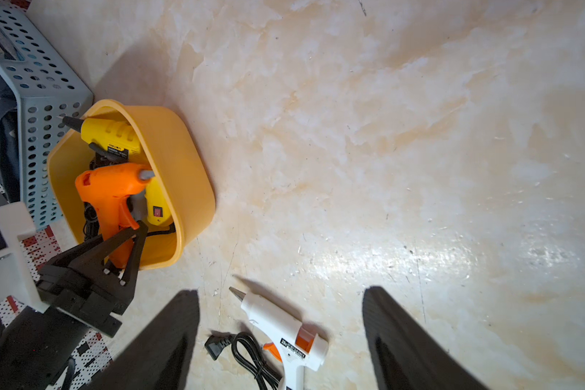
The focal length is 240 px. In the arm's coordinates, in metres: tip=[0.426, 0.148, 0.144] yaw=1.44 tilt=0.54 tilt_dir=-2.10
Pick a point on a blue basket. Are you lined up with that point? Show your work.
Blue basket: at (50, 90)
Spot straight below the gripper: (353, 195)
Gap right in the picture ≈ -0.362 m
Gap up in the picture ≈ 0.083 m
Picture right, in the arm's axes = (cos(yaw), sin(yaw)) = (cos(1.44), sin(1.44)) = (0.130, 0.991)
Picture up, in the arm's axes = (-sin(yaw), cos(yaw)) = (-0.991, 0.130)
Move = gap right × picture right + gap up × picture up = -0.362 × (0.130, 0.991) + 0.083 × (-0.991, 0.130) = (-0.129, -0.348) m
Target = tip + move = (0.426, 0.148) + (-0.129, -0.348) = (0.297, -0.200) m
Length of the move = √((-0.129)² + (-0.348)²) = 0.371 m
Lined up (within 0.02 m)? 0.371 ≥ 0.02, so no
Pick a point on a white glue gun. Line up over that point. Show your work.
White glue gun: at (298, 347)
Spot straight below the gripper: (353, 195)
Gap right in the picture ≈ -0.041 m
Gap up in the picture ≈ -0.165 m
Picture right, in the arm's axes = (cos(yaw), sin(yaw)) = (cos(1.44), sin(1.44)) = (0.130, 0.991)
Picture up, in the arm's axes = (-sin(yaw), cos(yaw)) = (-0.991, 0.130)
Move = gap right × picture right + gap up × picture up = -0.041 × (0.130, 0.991) + (-0.165) × (-0.991, 0.130) = (0.158, -0.062) m
Target = tip + move = (0.426, 0.148) + (0.158, -0.062) = (0.584, 0.086) m
Length of the move = √(0.158² + (-0.062)²) = 0.170 m
Lined up to begin with (within 0.02 m)? 0.170 ≥ 0.02, so no
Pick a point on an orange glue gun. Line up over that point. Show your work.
Orange glue gun: at (105, 185)
Spot straight below the gripper: (353, 195)
Gap right in the picture ≈ -0.239 m
Gap up in the picture ≈ -0.009 m (measured in the arm's xy plane; from this camera angle, the point appears above the landing spot)
Picture right, in the arm's axes = (cos(yaw), sin(yaw)) = (cos(1.44), sin(1.44)) = (0.130, 0.991)
Picture up, in the arm's axes = (-sin(yaw), cos(yaw)) = (-0.991, 0.130)
Move = gap right × picture right + gap up × picture up = -0.239 × (0.130, 0.991) + (-0.009) × (-0.991, 0.130) = (-0.022, -0.238) m
Target = tip + move = (0.426, 0.148) + (-0.022, -0.238) = (0.404, -0.090) m
Length of the move = √((-0.022)² + (-0.238)²) = 0.239 m
Lined up to begin with (within 0.02 m)? 0.239 ≥ 0.02, so no
